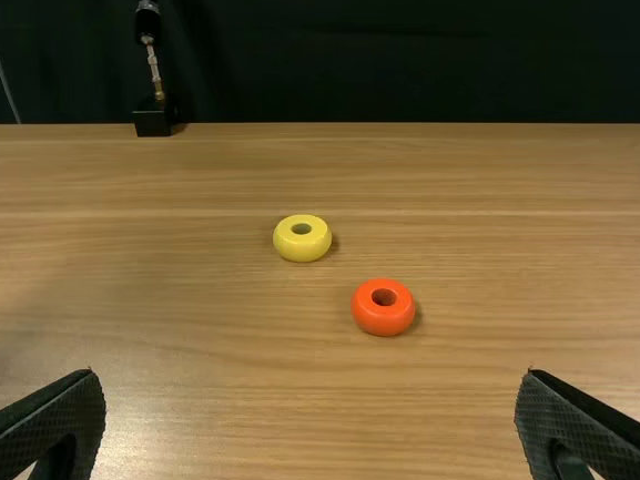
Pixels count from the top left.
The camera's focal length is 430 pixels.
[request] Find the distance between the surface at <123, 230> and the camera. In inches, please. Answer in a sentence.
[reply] The surface at <123, 230> has a depth from the camera of 15.5 inches.
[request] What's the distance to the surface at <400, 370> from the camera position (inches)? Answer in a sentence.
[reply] The distance from the camera to the surface at <400, 370> comes out to 10.7 inches.
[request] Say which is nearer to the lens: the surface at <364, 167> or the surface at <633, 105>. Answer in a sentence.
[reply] Comparing the surface at <364, 167> and the surface at <633, 105>, the smaller distance from the camera belongs to the surface at <364, 167>.
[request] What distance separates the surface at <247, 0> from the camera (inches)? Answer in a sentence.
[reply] The camera sees the surface at <247, 0> at a depth of 24.6 inches.
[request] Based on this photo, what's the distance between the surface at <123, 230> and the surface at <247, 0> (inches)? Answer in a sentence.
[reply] The surface at <123, 230> and the surface at <247, 0> are 16.6 inches apart.
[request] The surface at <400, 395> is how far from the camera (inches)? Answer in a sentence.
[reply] In this image, the depth of the surface at <400, 395> is roughly 10.2 inches.
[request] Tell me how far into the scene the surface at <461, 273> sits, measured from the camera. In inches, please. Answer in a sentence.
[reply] Relative to the camera, the surface at <461, 273> sits at a depth of 13.7 inches.
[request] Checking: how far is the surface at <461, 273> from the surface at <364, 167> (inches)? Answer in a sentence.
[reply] In the real scene, the surface at <461, 273> and the surface at <364, 167> are separated by 7.5 inches, point to point.
